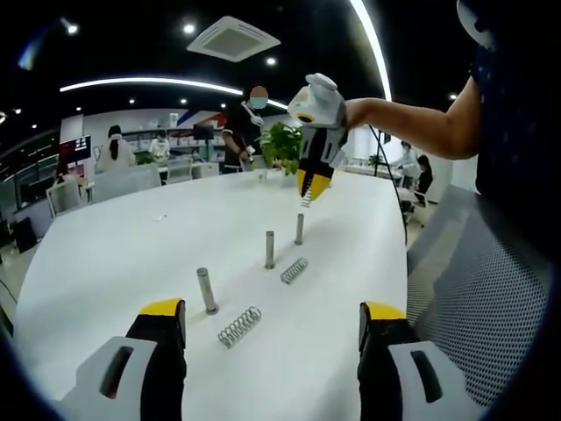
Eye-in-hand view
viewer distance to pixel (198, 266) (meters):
0.27
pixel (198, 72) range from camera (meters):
2.69
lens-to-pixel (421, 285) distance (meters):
0.23
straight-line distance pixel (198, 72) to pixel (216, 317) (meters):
4.29
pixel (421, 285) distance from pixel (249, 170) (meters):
1.46
